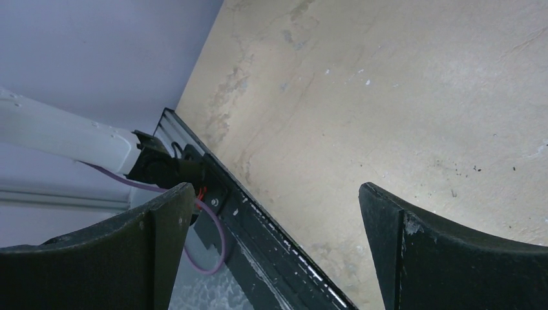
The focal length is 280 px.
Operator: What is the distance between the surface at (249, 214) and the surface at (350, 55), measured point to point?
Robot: 28.2 cm.
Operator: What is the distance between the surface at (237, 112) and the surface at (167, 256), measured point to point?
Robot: 44.1 cm.
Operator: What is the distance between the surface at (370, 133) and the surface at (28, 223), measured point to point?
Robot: 82.5 cm.
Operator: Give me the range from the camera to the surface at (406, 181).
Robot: 29.9 cm.
